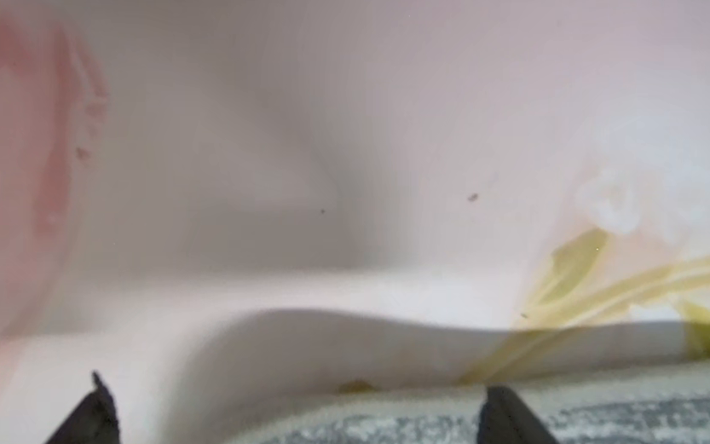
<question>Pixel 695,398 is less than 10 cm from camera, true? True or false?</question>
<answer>False.</answer>
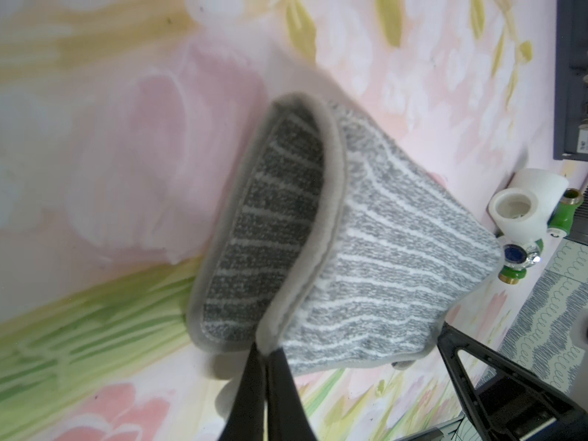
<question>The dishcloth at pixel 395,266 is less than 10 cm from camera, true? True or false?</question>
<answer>False.</answer>
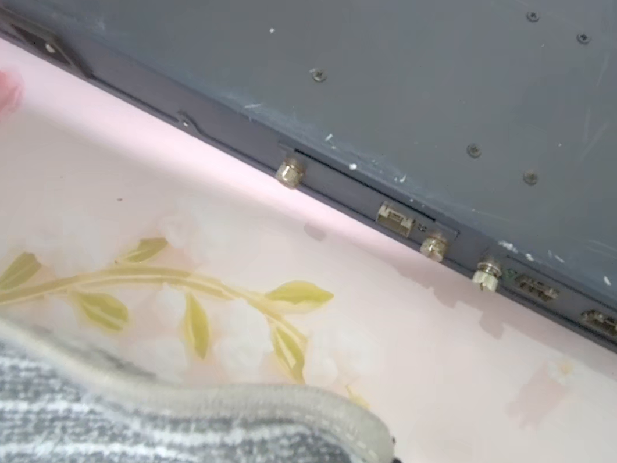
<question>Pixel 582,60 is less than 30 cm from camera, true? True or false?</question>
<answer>True.</answer>
